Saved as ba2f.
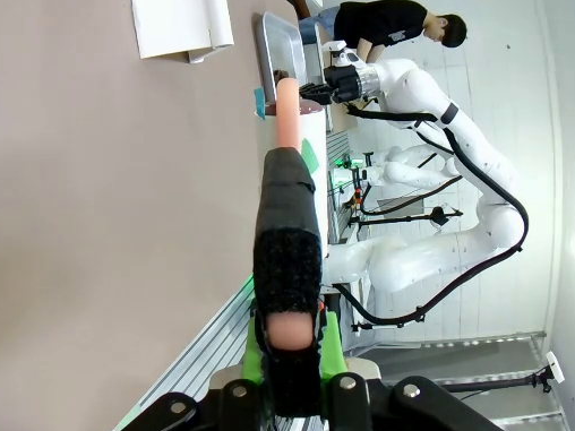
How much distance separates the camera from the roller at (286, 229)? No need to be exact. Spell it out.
ten centimetres
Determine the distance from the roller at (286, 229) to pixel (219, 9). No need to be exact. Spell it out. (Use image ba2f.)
forty-three centimetres
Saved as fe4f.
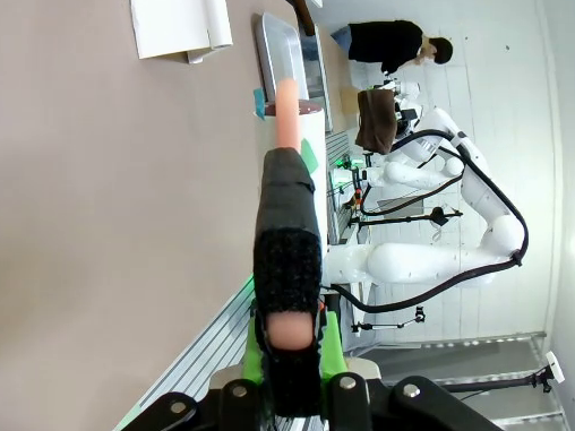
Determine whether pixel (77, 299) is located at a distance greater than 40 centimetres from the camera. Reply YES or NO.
NO
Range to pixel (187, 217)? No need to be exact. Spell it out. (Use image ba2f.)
fifty-one centimetres
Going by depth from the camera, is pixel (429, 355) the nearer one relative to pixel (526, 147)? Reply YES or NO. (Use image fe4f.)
NO
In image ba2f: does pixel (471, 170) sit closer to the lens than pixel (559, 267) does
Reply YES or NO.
YES
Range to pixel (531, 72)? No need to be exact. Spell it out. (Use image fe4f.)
three hundred twenty-one centimetres
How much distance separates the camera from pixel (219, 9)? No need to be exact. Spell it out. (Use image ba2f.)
forty-four centimetres
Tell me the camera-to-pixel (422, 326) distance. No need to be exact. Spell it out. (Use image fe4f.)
four hundred thirty centimetres
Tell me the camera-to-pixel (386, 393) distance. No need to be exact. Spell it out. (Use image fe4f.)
ten centimetres
